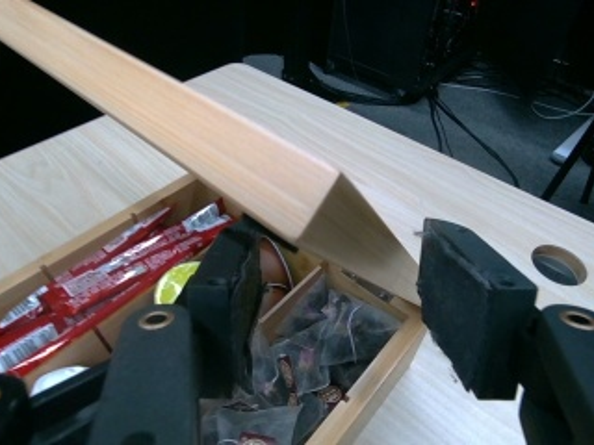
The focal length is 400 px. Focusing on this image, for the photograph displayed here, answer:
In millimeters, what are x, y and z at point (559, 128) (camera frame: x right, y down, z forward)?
(1111, -397, 1669)

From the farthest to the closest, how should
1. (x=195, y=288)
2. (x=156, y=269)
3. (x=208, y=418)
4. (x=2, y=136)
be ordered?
(x=2, y=136) > (x=156, y=269) > (x=208, y=418) > (x=195, y=288)

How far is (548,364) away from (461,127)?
5.845ft

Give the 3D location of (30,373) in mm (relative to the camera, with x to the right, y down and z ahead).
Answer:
(-149, 85, 227)

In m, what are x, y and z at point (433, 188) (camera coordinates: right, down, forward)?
(0.156, -0.039, 0.457)

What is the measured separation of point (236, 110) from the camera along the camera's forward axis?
0.564m

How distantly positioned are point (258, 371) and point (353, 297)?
81 millimetres

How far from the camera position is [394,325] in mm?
254

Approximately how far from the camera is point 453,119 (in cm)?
170.0

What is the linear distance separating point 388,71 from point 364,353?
165.5cm

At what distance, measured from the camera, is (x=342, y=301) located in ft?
0.910

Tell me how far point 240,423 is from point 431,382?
15.0 cm

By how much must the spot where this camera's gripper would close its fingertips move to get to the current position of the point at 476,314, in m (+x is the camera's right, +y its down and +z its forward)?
(0.021, 0.010, -0.040)

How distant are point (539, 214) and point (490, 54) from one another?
1779 millimetres

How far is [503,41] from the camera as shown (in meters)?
1.761

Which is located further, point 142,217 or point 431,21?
point 431,21

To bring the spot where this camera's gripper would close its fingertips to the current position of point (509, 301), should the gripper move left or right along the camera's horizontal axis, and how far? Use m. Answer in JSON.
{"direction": "right", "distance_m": 0.025}

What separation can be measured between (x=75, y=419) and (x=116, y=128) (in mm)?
529

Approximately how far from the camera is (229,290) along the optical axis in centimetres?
7.1

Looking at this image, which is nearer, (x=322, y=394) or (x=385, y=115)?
(x=322, y=394)

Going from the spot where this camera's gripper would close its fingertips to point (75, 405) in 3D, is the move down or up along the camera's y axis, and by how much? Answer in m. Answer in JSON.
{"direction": "down", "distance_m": 0.022}

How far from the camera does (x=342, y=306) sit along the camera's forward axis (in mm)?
272

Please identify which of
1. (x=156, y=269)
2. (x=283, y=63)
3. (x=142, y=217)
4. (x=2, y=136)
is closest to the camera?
(x=156, y=269)

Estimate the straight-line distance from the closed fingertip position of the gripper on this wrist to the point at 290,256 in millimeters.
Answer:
201

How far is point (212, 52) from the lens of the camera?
158.6 cm

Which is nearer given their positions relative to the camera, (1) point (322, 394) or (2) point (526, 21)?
(1) point (322, 394)

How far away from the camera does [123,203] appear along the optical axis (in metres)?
0.431
